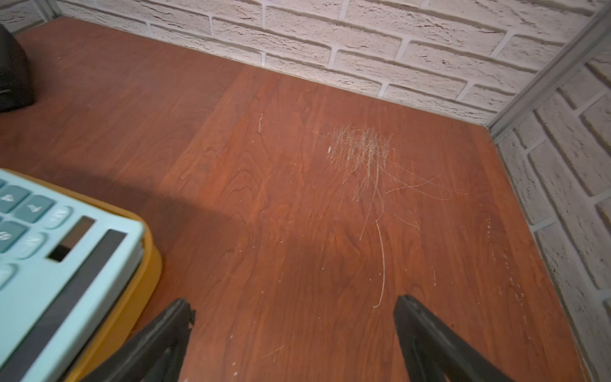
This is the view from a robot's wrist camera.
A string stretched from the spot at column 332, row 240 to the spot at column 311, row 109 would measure 286 millimetres.
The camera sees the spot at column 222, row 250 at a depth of 278 millimetres.
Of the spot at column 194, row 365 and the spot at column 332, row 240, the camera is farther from the spot at column 332, row 240.
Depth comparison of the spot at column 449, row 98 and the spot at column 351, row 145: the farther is the spot at column 449, row 98.
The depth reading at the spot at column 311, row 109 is 473 millimetres.
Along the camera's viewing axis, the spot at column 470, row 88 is 491 millimetres out.
